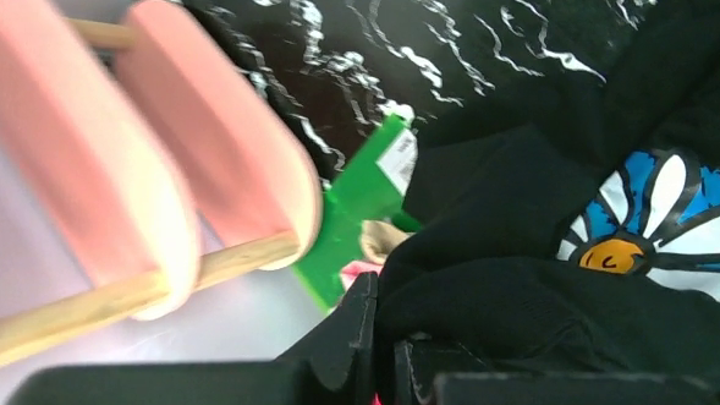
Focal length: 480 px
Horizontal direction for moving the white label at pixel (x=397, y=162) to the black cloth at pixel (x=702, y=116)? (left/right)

right

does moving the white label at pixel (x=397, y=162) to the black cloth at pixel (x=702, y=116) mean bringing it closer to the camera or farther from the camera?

closer

